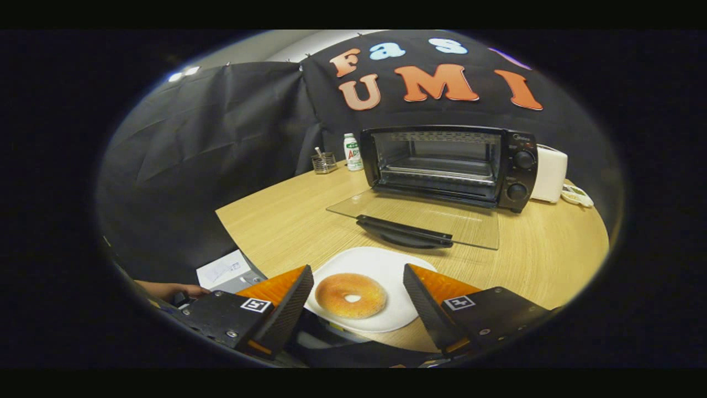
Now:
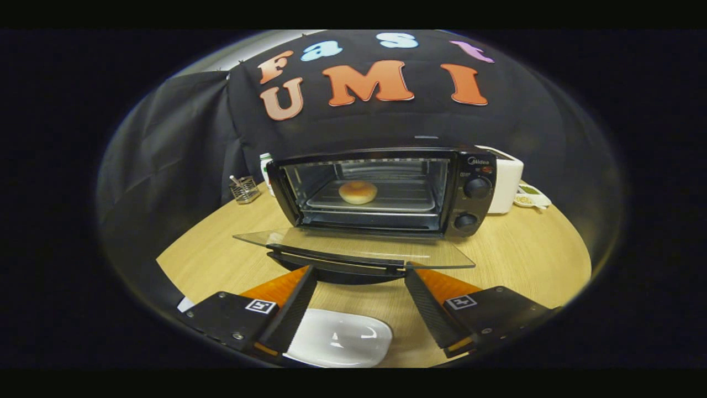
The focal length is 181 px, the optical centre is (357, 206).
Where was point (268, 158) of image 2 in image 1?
[351, 137]
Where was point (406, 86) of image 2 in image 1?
[470, 88]
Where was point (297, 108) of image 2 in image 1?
[375, 100]
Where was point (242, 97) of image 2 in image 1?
[320, 87]
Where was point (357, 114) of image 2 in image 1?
[429, 109]
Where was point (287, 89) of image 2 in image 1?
[364, 84]
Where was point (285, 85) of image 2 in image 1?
[362, 80]
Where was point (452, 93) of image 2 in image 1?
[511, 97]
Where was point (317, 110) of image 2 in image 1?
[393, 103]
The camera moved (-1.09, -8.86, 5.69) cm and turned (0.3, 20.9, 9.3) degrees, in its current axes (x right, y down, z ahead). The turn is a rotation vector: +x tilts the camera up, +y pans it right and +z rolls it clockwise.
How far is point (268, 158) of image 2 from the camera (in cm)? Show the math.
Match in image 1: (351, 137)
Lens distortion: too large to triangulate
Depth by eye ~ 59.4 cm
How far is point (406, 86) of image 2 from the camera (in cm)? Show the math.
Match in image 1: (470, 88)
Lens distortion: too large to triangulate
Depth by eye ~ 59.0 cm
